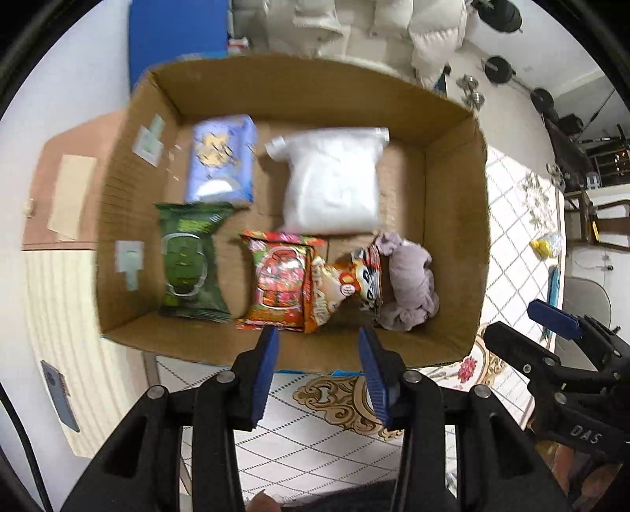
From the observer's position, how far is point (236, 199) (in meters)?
0.213

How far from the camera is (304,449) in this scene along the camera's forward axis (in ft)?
0.908

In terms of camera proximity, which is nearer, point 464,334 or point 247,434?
point 464,334

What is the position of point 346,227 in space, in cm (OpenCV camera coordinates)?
(2.9, -3.8, 22.5)

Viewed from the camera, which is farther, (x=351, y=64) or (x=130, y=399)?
(x=130, y=399)

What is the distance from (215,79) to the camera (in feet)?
0.537

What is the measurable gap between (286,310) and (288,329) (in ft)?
0.072

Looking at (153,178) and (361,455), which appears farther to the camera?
(361,455)

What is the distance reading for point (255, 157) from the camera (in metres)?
0.244

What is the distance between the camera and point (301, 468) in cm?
27.8

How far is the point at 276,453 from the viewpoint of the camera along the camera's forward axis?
0.271m

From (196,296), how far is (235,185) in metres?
0.111

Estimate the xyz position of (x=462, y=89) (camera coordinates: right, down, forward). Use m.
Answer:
(0.995, -1.209, 1.073)

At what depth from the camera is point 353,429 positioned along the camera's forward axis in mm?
287

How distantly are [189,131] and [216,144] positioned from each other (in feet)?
0.222

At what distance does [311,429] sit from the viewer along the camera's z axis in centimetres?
27.7

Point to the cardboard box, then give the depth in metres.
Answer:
[130, 189], 0.168 metres

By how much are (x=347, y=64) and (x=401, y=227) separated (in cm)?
18.9
